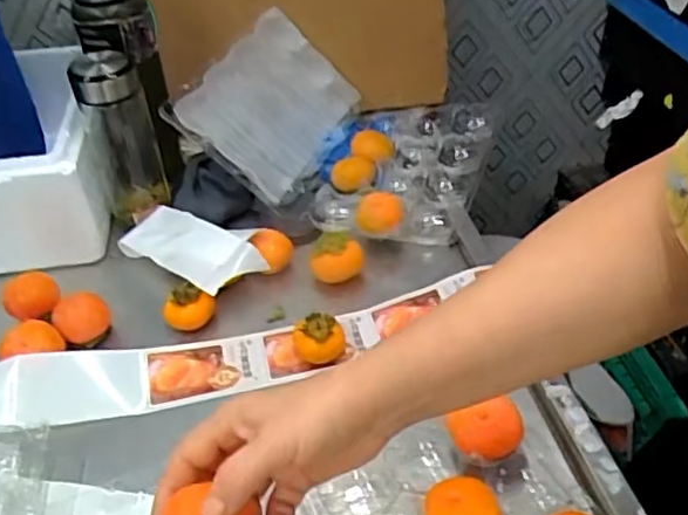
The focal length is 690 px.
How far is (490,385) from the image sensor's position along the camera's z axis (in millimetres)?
383

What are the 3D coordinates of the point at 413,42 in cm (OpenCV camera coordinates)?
(9.2, -28.5, 91.3)

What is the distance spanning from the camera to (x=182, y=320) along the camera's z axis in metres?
0.62

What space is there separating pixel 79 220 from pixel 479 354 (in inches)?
18.71

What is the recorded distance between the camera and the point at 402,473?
519 mm

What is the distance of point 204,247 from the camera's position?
65.1 centimetres

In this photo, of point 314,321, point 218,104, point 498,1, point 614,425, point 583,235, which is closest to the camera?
point 583,235

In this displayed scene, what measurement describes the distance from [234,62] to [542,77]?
1.734 ft

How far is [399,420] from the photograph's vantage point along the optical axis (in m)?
0.38

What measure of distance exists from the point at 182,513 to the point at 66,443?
0.723 ft

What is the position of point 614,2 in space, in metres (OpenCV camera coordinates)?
(0.391, -0.368, 0.999)

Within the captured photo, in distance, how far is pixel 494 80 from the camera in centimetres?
105.4

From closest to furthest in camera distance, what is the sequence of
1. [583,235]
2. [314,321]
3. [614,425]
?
[583,235], [314,321], [614,425]

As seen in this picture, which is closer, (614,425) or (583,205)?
(583,205)

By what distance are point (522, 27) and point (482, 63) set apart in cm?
7.5

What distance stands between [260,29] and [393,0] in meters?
0.18

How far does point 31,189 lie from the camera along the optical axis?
0.65 m

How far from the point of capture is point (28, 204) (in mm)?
659

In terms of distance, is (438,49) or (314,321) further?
(438,49)

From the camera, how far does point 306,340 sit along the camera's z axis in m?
0.59

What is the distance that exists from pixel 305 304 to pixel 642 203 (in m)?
0.37

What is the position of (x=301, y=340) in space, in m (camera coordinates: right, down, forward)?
(-0.036, 0.071, 0.589)

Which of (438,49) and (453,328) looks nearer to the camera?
(453,328)
